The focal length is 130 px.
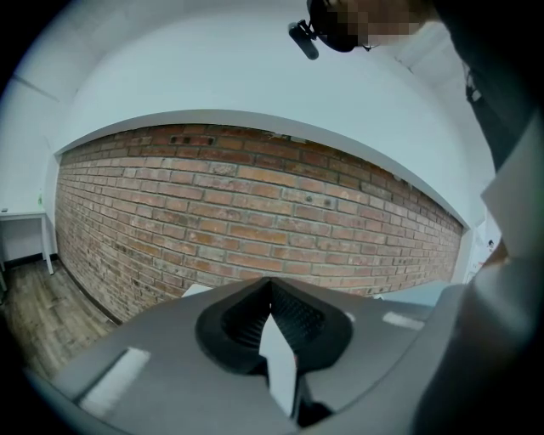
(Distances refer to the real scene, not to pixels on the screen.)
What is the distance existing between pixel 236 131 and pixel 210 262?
548 millimetres

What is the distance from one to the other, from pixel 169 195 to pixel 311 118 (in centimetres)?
61.0

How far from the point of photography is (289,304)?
7.7 centimetres

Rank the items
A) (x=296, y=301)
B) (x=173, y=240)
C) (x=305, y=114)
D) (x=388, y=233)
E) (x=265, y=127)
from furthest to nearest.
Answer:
(x=388, y=233) > (x=173, y=240) > (x=265, y=127) > (x=305, y=114) > (x=296, y=301)

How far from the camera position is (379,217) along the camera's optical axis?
524 millimetres

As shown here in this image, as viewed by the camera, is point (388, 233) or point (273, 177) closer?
point (273, 177)

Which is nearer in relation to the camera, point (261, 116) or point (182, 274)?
point (261, 116)

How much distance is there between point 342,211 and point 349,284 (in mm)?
359

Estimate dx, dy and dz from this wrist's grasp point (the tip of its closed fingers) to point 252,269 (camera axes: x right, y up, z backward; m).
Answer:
(-0.083, -0.159, -0.379)

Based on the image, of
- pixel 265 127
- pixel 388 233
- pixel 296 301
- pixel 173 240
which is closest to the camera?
pixel 296 301

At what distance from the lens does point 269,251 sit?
19.33 inches

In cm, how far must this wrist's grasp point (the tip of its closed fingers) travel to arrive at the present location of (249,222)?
38.4

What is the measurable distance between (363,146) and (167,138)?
81.4cm

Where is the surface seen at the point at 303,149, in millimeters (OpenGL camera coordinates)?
(131, 277, -482)

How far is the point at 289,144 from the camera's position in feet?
1.57

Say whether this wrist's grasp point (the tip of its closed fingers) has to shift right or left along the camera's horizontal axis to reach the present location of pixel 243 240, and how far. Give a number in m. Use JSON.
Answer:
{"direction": "left", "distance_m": 0.116}

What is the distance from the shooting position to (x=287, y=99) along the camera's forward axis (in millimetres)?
333

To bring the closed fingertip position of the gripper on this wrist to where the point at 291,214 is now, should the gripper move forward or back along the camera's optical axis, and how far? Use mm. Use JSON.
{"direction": "forward", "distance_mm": 381}

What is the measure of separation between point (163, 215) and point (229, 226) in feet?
1.00

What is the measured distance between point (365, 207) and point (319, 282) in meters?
0.40

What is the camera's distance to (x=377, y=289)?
543 millimetres

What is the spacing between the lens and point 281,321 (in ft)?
0.29

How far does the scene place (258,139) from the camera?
0.47 meters

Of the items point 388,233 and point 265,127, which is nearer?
point 265,127

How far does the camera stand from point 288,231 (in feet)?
1.62

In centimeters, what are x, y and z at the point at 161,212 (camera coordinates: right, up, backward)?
(-47.4, 1.7, -45.2)

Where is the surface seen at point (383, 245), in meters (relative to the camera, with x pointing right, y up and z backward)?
(0.577, -0.147, -0.533)
